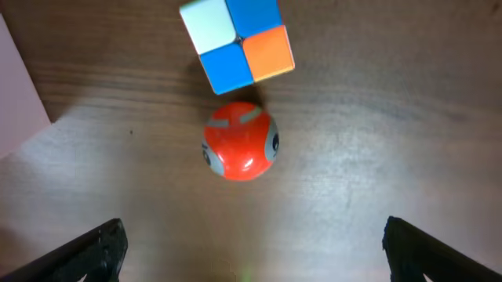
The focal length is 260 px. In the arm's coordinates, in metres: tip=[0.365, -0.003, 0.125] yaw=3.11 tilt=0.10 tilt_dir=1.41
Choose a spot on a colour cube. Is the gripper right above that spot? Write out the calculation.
Colour cube: pixel (236, 27)
Where the gripper would land: (251, 126)
Offset right in the image ≈ -0.009 m
Offset up in the image ≈ 0.062 m
Image right, in the arm's axes = (cos(yaw), sin(yaw)) = (cos(3.11), sin(3.11)) = (-1.000, 0.032)
Image up, in the arm's axes = (-sin(yaw), cos(yaw)) = (-0.032, -1.000)
Move = offset right * image right + offset up * image up = -0.009 * (-1.000, 0.032) + 0.062 * (-0.032, -1.000) = (0.007, -0.062) m
New position = tip + move = (0.365, -0.003) + (0.007, -0.062) = (0.372, -0.065) m
Distance to move = sqrt(0.007^2 + (-0.062)^2) = 0.062 m
Lined up (within 0.02 m)? 0.062 >= 0.02, so no
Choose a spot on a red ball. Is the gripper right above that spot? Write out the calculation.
Red ball: pixel (241, 133)
Where the gripper would land: (251, 126)
Offset right in the image ≈ -0.007 m
Offset up in the image ≈ -0.004 m
Image right, in the arm's axes = (cos(yaw), sin(yaw)) = (cos(3.11), sin(3.11)) = (-1.000, 0.032)
Image up, in the arm's axes = (-sin(yaw), cos(yaw)) = (-0.032, -1.000)
Move = offset right * image right + offset up * image up = -0.007 * (-1.000, 0.032) + (-0.004) * (-0.032, -1.000) = (0.007, 0.004) m
New position = tip + move = (0.365, -0.003) + (0.007, 0.004) = (0.372, 0.001) m
Distance to move = sqrt(0.007^2 + 0.004^2) = 0.008 m
Lined up (within 0.02 m)? 0.008 < 0.02, so yes
